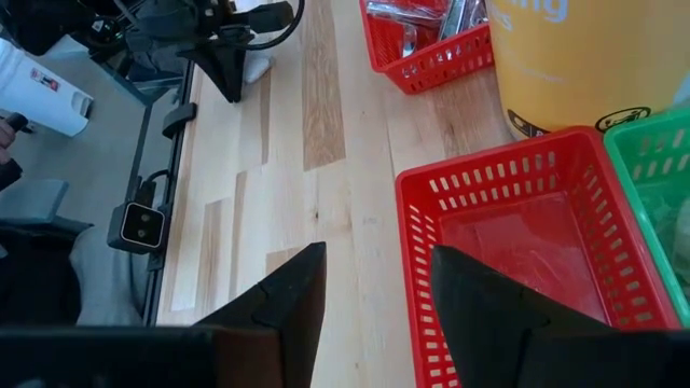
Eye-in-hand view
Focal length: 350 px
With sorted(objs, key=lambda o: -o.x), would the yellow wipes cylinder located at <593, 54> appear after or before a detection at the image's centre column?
Before
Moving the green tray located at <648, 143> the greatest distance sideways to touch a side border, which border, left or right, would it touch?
Left
